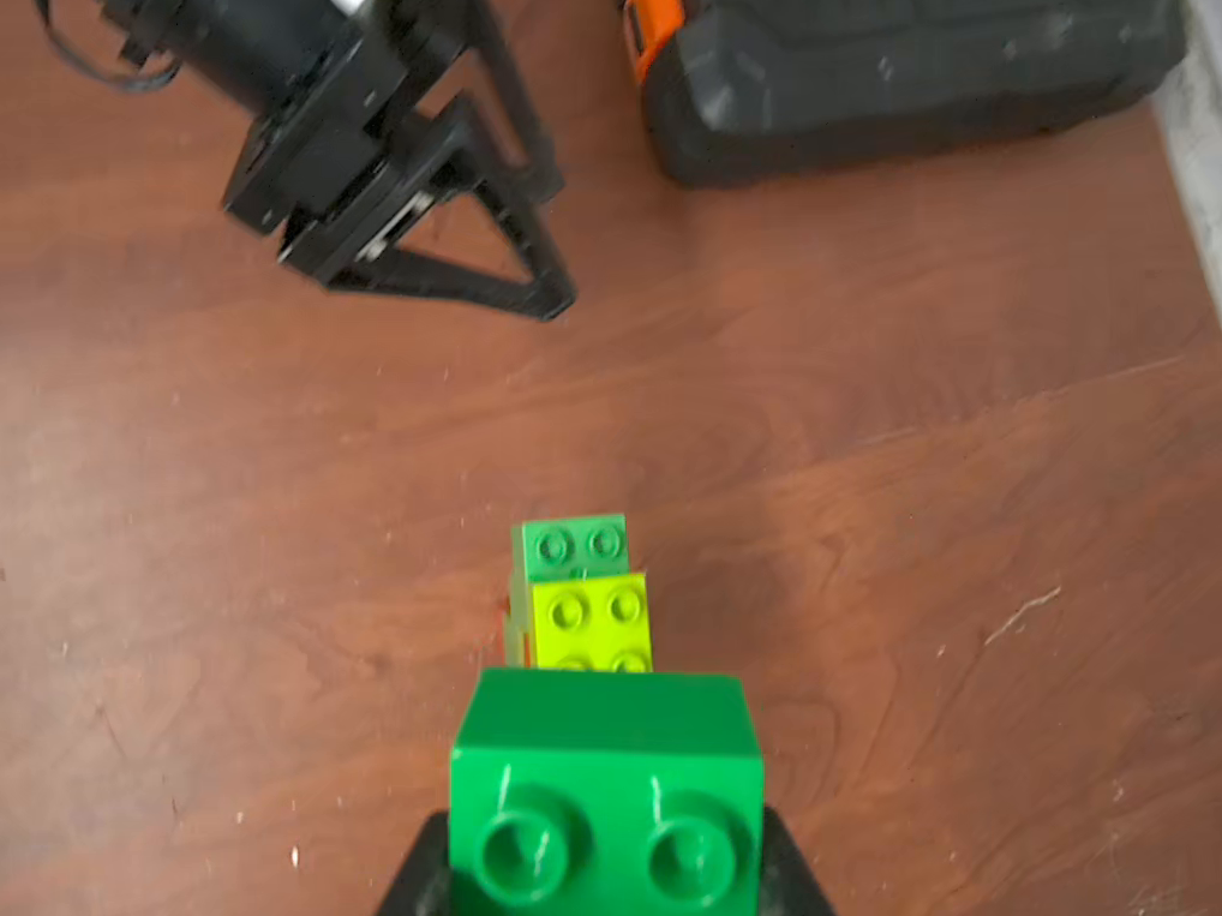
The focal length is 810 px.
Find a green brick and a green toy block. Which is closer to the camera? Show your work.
Green brick: at (562, 550), depth ≈ 24.0 cm
Green toy block: at (610, 776), depth ≈ 8.3 cm
Comparison: 8.3 < 24.0
Closer to the camera: green toy block
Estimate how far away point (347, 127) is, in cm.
20.5
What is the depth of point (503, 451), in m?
0.376
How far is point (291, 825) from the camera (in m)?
0.337
